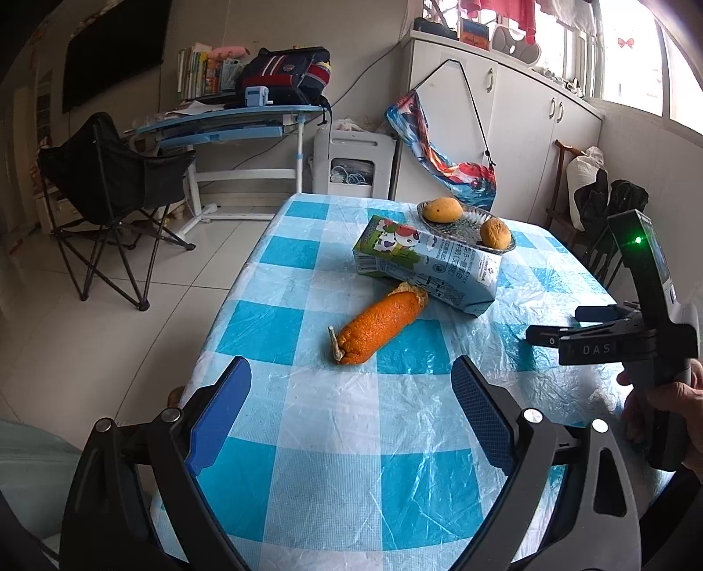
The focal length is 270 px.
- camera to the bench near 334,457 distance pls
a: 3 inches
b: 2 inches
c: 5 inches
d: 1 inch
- c
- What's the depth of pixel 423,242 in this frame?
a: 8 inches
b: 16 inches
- a
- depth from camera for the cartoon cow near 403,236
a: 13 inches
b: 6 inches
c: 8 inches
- c
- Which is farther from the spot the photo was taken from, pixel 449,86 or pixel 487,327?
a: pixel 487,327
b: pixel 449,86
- b
